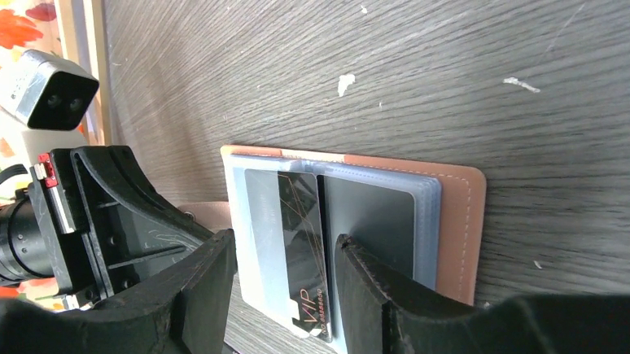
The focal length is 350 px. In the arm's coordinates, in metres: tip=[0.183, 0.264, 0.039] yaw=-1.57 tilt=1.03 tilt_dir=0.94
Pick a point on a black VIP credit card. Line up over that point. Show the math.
Black VIP credit card: at (301, 220)
Where the gripper would land: (315, 231)
Gap right in the image: about -0.010 m
Gap up in the image: about 0.003 m
Image right, in the arm's axes = (cos(yaw), sin(yaw)) = (cos(-1.57), sin(-1.57)) = (0.001, -1.000)
Image up, in the arm's axes = (-sin(yaw), cos(yaw)) = (1.000, 0.001)
Move = gap right * image right + gap up * image up = -0.010 * (0.001, -1.000) + 0.003 * (1.000, 0.001) = (0.003, 0.010) m
New position = tip + move = (0.183, 0.264) + (0.003, 0.010) = (0.186, 0.274) m
Length of the move = sqrt(0.003^2 + 0.010^2) = 0.010 m
Lined up to begin with (within 0.02 m)? 0.010 < 0.02, so yes
